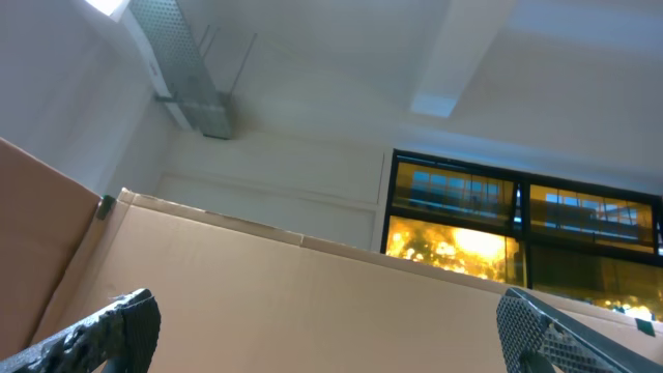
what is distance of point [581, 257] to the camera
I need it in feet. Depth: 8.4 feet.
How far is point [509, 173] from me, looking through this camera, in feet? I'd say 8.8 feet.
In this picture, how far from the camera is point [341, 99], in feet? Approximately 8.2 feet.
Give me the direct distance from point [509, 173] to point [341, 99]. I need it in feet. ~4.8 feet
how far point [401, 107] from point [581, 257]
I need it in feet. Somewhere around 5.9 feet.
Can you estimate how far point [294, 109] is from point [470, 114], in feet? roughly 4.2 feet
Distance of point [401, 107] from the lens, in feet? 8.1 feet, roughly.
